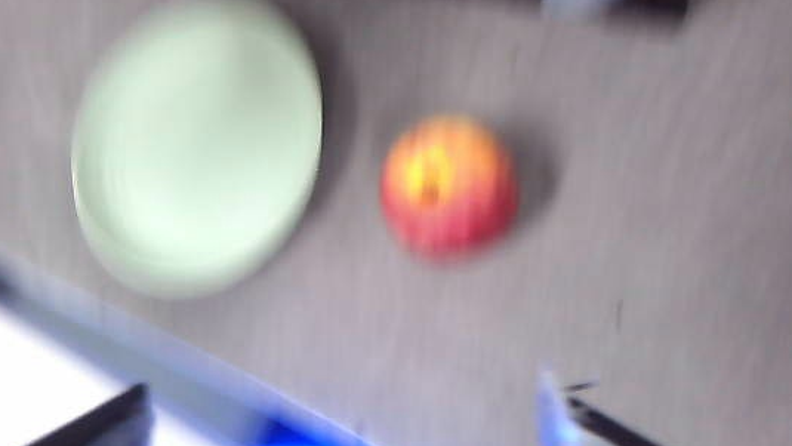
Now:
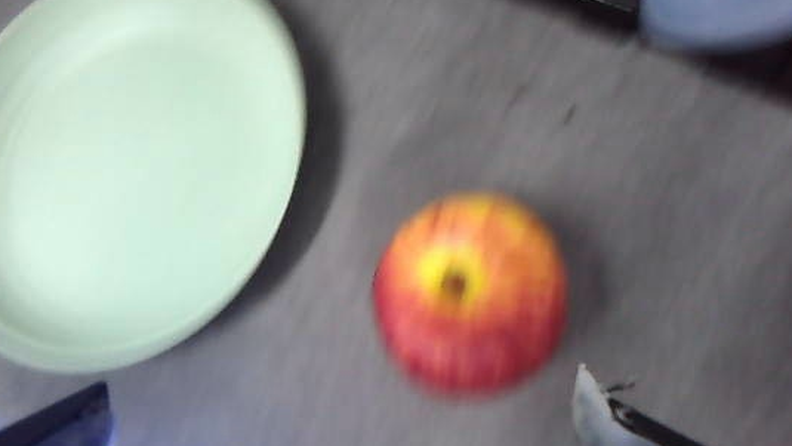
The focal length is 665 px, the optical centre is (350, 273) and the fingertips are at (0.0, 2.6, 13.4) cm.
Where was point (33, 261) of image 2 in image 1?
[148, 214]
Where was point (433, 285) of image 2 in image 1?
[416, 185]
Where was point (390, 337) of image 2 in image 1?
[394, 223]
